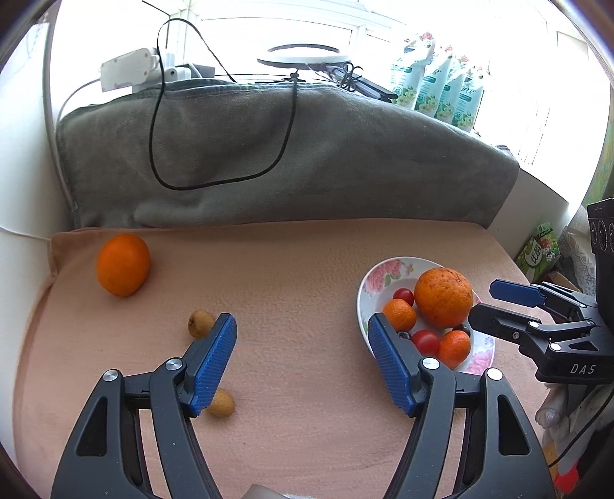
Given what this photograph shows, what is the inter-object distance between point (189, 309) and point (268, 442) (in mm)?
150

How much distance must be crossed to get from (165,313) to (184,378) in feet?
0.575

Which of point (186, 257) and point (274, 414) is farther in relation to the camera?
point (186, 257)

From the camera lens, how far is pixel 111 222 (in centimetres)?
26.1

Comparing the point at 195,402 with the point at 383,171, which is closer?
the point at 195,402

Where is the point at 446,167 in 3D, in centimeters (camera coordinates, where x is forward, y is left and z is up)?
(30.5, -22.8, 13.8)

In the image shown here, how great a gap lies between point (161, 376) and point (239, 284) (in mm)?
190

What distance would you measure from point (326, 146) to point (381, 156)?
0.076 m

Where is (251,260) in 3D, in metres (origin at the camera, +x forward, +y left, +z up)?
(0.280, 0.062, -0.007)

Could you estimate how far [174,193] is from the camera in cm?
26.2

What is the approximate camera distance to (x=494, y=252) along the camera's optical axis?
366 millimetres

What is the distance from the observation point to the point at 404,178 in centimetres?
30.5

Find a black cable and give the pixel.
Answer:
[151, 130]

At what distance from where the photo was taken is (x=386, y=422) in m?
0.156

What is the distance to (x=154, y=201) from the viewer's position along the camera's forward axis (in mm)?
267

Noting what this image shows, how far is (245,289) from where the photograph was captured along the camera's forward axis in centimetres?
24.9

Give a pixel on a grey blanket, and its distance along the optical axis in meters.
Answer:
[307, 154], 0.255 meters

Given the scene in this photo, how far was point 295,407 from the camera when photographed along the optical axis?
0.166 metres

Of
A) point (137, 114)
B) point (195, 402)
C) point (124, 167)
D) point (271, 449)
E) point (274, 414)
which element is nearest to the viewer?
point (195, 402)
